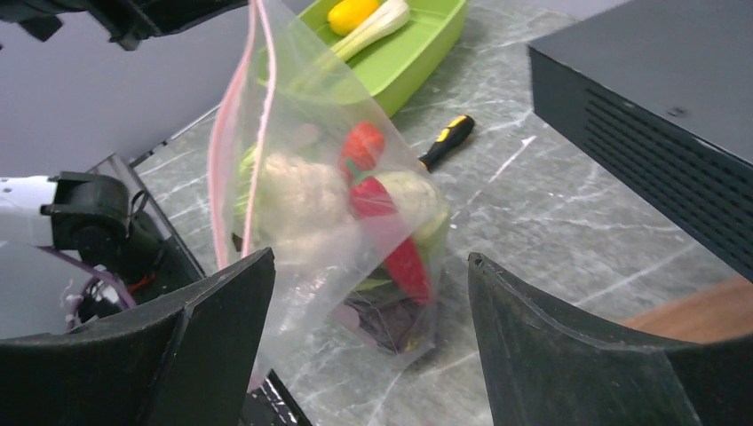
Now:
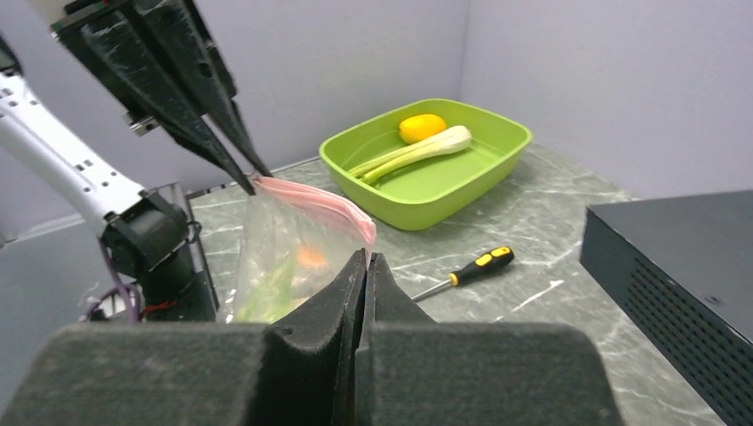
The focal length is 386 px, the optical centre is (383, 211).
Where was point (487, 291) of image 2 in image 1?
[460, 169]
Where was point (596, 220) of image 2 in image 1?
[540, 57]
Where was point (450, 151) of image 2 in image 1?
[390, 30]
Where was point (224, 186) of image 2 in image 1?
[165, 143]
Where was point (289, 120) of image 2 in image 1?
[206, 47]
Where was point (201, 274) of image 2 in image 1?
[170, 240]
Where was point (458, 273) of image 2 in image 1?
[426, 159]
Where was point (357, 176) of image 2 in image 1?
[298, 89]
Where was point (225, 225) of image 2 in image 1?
[179, 183]
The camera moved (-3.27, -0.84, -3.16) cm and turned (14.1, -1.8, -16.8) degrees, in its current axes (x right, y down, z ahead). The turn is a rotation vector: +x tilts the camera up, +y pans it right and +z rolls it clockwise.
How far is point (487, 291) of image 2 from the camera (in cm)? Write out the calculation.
Same point in image 1: (460, 169)
Lens distortion: small
Corrected for the turn = (460, 169) rotated by (-14.1, 1.8, 16.8) degrees = (468, 290)
Parallax in x = 468 − 487 = -19 px
Pixels from centre = 468 − 383 = 85 px
Depth = (focal length × move right − pixels from centre × move ahead) ÷ parallax = (386 × (-3.27) − 85 × (-3.16)) ÷ (-19) = (-1262.22 − (-268.6)) ÷ (-19) = -993.62 ÷ (-19) = 52.3 cm
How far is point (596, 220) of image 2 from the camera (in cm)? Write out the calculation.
Same point in image 1: (540, 57)
Lens distortion: small
Corrected for the turn = (540, 57) rotated by (-14.1, 1.8, 16.8) degrees = (569, 207)
Parallax in x = 569 − 596 = -27 px
Pixels from centre = 569 − 383 = 186 px
Depth = (focal length × move right − pixels from centre × move ahead) ÷ parallax = (386 × (-3.27) − 186 × (-3.16)) ÷ (-27) = (-1262.22 − (-587.76)) ÷ (-27) = -674.46 ÷ (-27) = 25.0 cm
